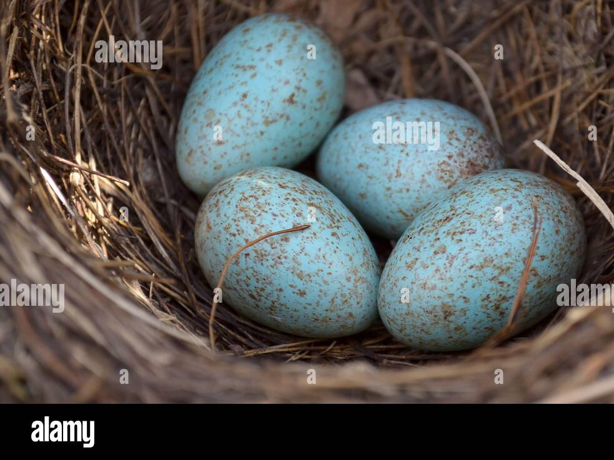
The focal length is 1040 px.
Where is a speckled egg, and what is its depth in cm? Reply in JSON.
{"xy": [480, 261], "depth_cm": 12.7}
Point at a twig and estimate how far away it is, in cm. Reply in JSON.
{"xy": [596, 202], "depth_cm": 12.9}
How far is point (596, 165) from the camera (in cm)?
14.7
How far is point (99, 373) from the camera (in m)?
0.107
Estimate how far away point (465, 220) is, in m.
0.130
